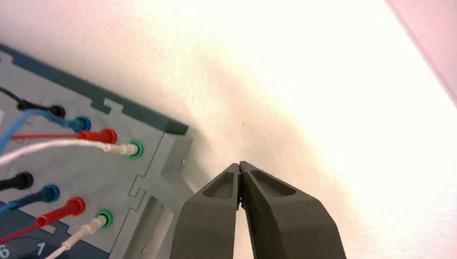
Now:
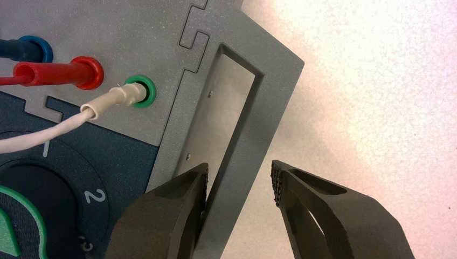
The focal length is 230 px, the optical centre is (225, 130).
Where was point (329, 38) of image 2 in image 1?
hidden
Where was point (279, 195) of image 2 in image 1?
on the gripper
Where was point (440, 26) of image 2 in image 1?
[335, 176]
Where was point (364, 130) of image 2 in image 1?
hidden
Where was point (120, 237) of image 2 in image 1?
on the gripper
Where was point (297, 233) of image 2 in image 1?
on the gripper
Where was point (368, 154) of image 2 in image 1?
out of view
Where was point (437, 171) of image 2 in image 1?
out of view
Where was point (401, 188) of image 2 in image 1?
out of view
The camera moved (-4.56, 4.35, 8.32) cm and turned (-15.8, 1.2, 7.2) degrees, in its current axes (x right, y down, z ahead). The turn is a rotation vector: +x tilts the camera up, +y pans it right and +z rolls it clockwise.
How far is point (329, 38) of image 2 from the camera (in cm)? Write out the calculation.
Match in image 1: hidden, so can't triangulate
Estimated depth ≈ 17.5 cm
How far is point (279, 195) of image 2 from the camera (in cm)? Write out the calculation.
Match in image 1: it moves with the camera, so can't triangulate
Estimated depth ≈ 12.5 cm
